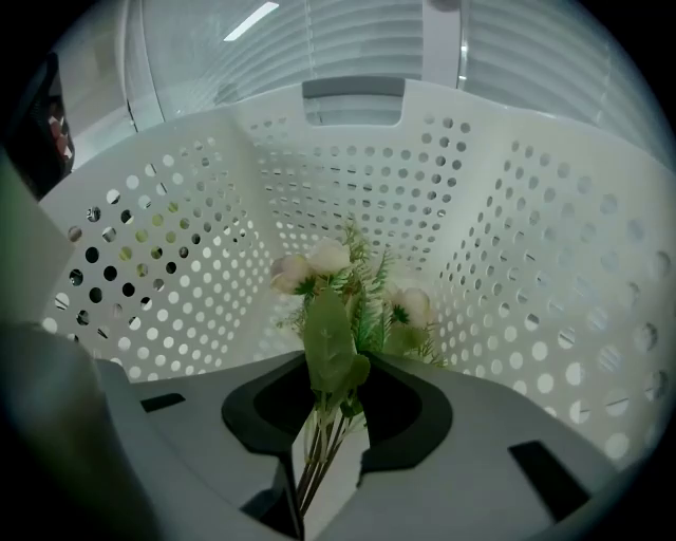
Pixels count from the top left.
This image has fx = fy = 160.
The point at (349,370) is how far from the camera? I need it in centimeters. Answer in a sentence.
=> The camera is separated from the point at (349,370) by 8.2 cm.
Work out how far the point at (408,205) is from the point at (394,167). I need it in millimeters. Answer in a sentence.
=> Taking depth into account, the point at (408,205) and the point at (394,167) are 42 mm apart.
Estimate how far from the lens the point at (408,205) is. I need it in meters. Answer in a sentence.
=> Relative to the camera, the point at (408,205) sits at a depth of 0.153 m.
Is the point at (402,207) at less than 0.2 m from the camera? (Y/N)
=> Y.
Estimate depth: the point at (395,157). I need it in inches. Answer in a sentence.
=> The point at (395,157) appears at a camera distance of 4.8 in.
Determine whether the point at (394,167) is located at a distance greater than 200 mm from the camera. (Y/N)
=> N.
